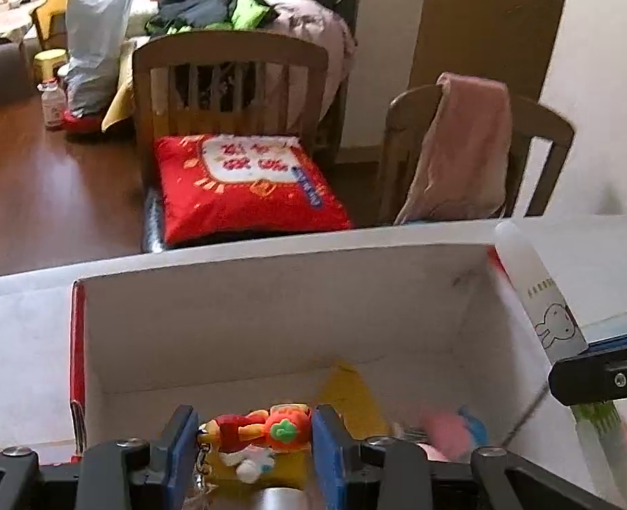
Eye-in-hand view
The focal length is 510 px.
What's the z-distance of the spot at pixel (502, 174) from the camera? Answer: I'd estimate 101.4 centimetres.
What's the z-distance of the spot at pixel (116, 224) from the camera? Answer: I'd estimate 172.6 centimetres.
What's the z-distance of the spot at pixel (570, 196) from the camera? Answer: I'd estimate 109.0 centimetres.
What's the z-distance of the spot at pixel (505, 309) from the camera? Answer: I'd estimate 33.0 centimetres.
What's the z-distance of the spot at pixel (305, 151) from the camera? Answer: I'd estimate 124.4 centimetres.
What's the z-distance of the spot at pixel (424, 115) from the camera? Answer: I'd estimate 90.4 centimetres.
